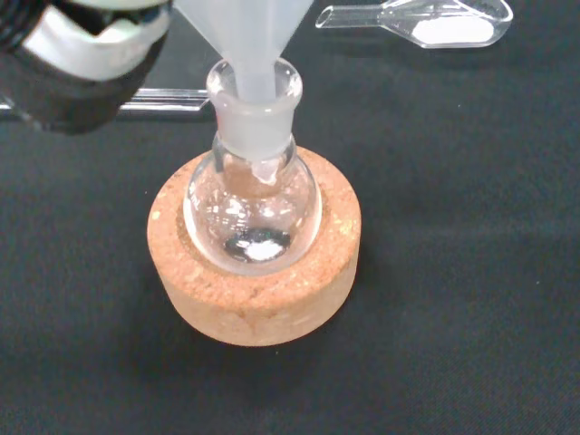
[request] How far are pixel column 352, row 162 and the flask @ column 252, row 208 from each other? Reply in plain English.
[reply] Around 0.089 metres.
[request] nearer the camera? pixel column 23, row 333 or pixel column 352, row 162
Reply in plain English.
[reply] Looks like pixel column 23, row 333.
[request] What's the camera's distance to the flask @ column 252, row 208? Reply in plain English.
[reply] Looks like 0.182 metres.
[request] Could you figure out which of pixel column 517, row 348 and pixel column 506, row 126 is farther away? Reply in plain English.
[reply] Probably pixel column 506, row 126.
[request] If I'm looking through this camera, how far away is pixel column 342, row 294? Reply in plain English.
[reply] About 0.203 metres from the camera.
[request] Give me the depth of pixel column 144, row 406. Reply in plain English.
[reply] It's 0.189 metres away.
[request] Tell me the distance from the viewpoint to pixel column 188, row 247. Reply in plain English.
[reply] Maybe 0.193 metres.
